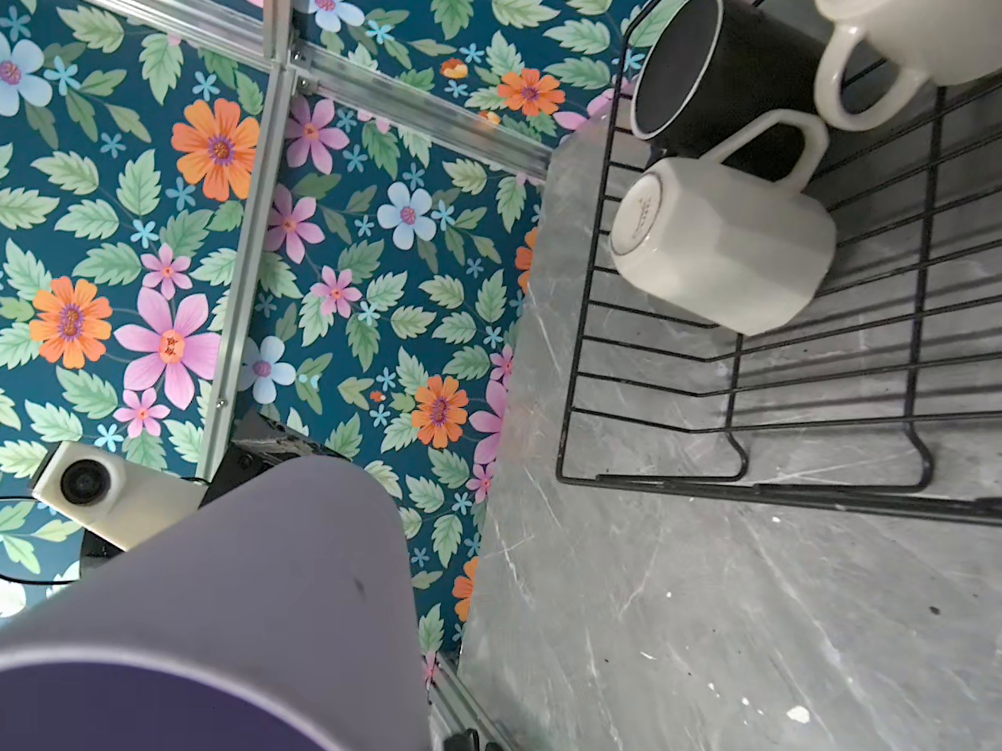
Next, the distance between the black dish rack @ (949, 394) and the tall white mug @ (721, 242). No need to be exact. 13 centimeters
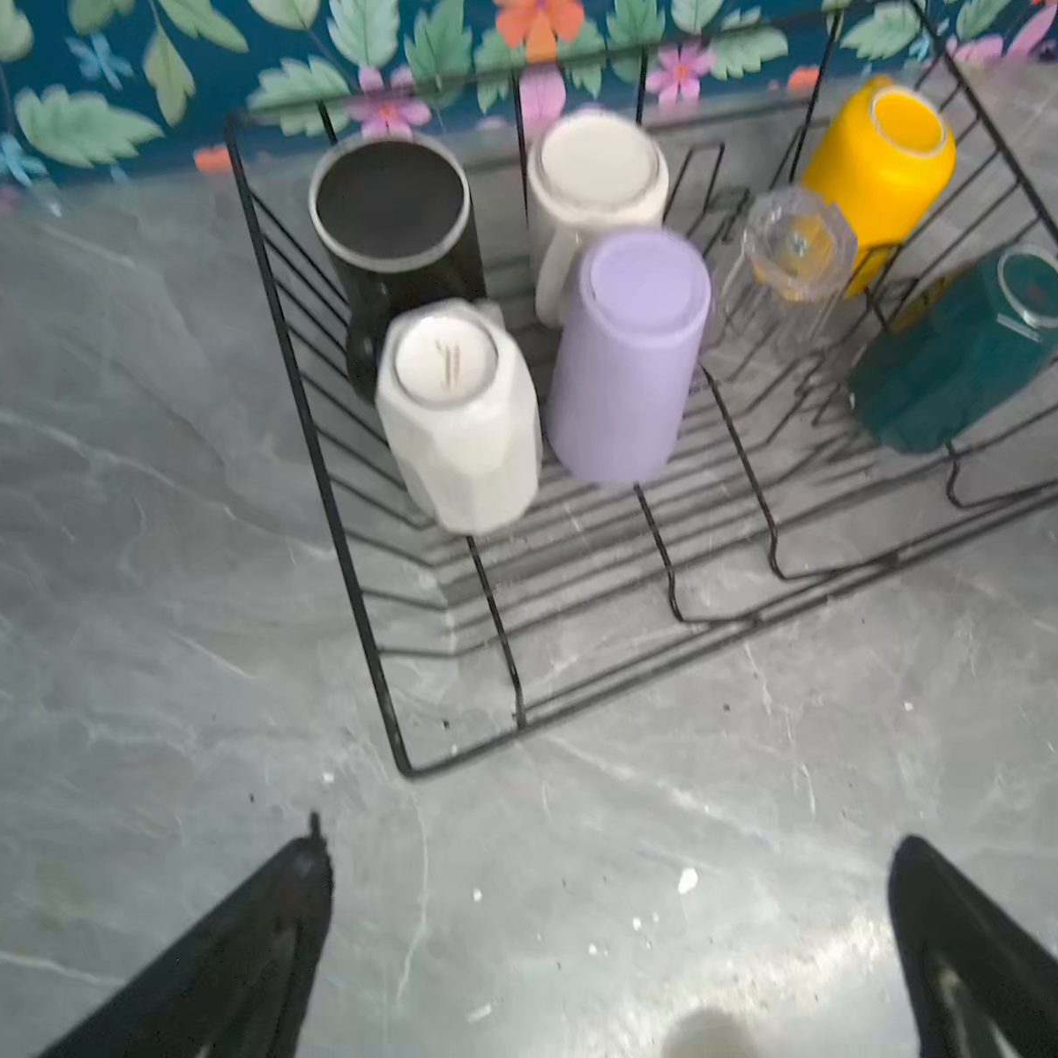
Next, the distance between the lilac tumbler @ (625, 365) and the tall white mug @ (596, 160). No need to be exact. 15 centimeters
